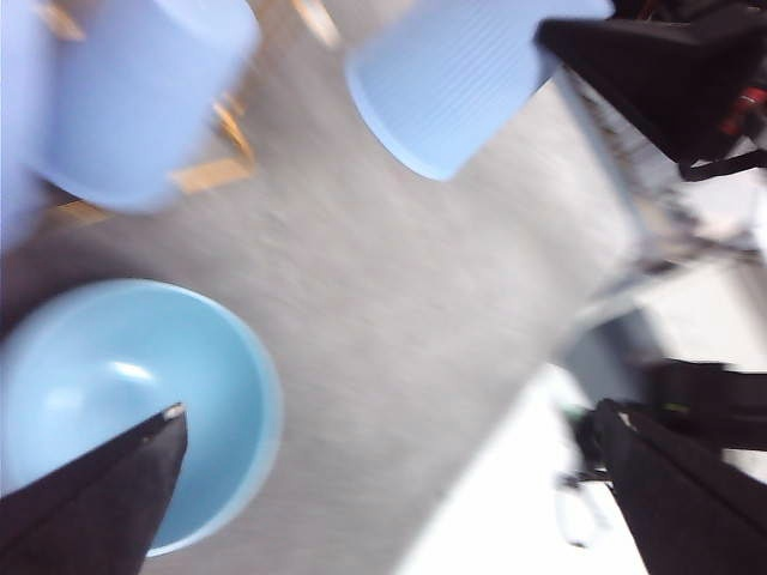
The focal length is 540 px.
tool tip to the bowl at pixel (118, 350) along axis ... 0.14 m
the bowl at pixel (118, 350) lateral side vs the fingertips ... left
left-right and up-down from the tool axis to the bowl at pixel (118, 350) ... left: 0.14 m, down: 0.05 m
